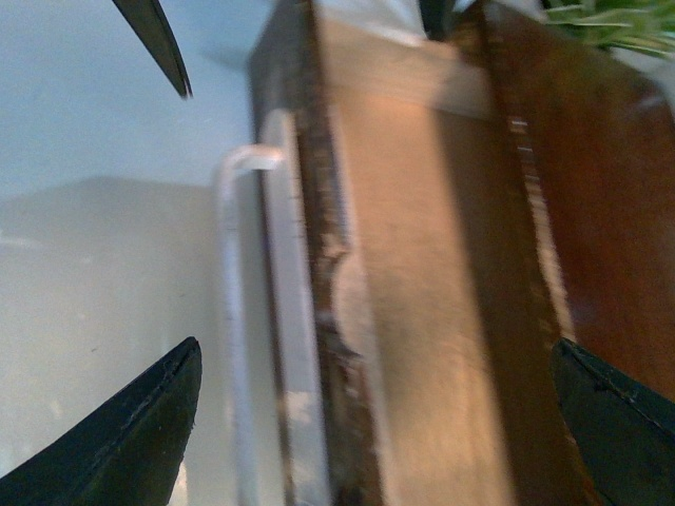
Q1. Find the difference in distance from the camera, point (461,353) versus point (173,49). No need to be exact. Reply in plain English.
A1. Around 11 centimeters, I think.

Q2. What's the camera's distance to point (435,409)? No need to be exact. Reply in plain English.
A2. 25 centimeters from the camera.

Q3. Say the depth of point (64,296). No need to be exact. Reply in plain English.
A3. Maybe 26 centimeters.

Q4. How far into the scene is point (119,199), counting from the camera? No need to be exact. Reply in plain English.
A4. 29 centimeters or so.

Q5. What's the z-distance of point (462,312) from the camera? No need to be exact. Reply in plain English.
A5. 27 centimeters, roughly.

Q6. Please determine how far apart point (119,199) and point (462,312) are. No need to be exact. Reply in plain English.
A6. I get 24 centimeters.

